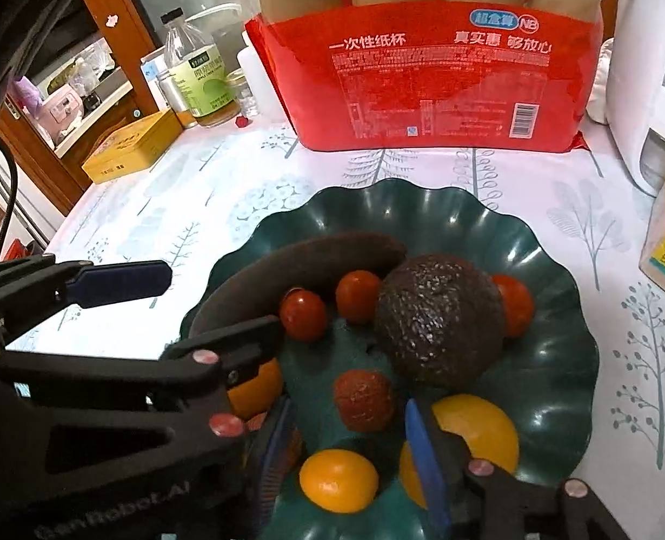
Estimate how far from the lens the dark green scalloped plate seen at x=558, y=379 is. (Unit: inches) -> Looks like 5.2 inches.
What's the camera depth reading for the bumpy red lychee seen at x=364, y=401? (Unit: inches) -> 5.4 inches from the camera.
what depth is the spot at x=305, y=222 at
(Unit: inches) -> Approximately 9.0 inches.
So how far away from us is the spot at x=152, y=86 in this picture? (Unit: inches) -> 17.6 inches from the camera.
i need the depth for the spot at x=442, y=285
(Unit: inches) -> Roughly 5.1 inches.
How far is the spot at x=298, y=496 from me, looking through this camera? (Unit: inches) -> It's roughly 5.4 inches from the lens.
camera distance: the spot at x=348, y=255 less than the spot at x=429, y=393? -> No.
